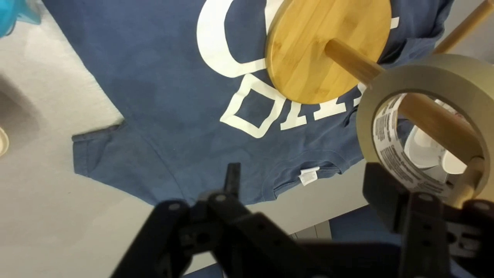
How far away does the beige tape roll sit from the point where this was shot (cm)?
15.1 centimetres

